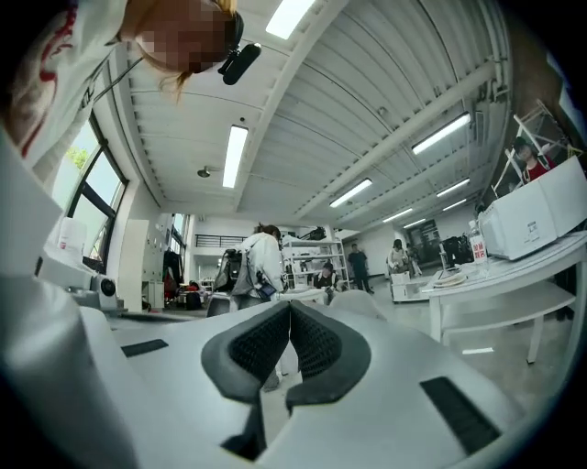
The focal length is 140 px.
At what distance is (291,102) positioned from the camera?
138.5 cm

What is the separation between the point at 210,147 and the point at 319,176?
2.176 m

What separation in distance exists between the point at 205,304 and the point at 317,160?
4.199 m

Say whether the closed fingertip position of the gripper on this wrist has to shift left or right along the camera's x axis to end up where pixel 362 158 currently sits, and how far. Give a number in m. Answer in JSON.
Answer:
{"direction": "right", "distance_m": 1.363}

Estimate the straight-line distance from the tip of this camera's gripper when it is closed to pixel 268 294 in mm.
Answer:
836

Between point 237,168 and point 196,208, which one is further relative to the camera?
point 196,208

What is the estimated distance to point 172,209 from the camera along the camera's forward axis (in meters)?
2.817

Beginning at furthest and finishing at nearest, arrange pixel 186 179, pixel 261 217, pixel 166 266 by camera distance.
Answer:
pixel 261 217 → pixel 166 266 → pixel 186 179

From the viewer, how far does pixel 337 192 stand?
3.618 metres

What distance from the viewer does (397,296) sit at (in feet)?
7.597

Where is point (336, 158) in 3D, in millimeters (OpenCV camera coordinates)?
(825, -1381, 2429)

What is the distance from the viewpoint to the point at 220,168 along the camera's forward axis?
7.336 feet

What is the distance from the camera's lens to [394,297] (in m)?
2.359

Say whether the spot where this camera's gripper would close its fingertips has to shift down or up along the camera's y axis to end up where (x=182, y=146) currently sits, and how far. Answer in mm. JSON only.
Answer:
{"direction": "up", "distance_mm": 1365}

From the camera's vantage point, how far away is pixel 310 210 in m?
4.003

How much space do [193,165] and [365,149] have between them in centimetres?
314.9

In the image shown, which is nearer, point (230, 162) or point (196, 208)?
point (230, 162)

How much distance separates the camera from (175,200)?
2804 mm

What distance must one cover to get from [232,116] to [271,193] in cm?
198.8

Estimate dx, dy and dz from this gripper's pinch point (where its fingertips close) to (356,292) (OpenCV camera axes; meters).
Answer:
(0.420, 0.352, 0.713)

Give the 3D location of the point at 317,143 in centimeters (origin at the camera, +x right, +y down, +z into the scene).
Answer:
(40.9, -145.1, 206.3)

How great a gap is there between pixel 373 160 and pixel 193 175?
343.1cm

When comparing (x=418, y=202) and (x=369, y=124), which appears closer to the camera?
(x=369, y=124)

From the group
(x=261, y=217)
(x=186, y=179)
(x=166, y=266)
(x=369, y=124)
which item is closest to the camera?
(x=369, y=124)

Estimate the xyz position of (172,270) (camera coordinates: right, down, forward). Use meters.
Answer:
(-3.022, 1.004, 2.785)

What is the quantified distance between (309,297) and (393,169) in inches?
135.15

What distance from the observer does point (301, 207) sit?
164.04 inches
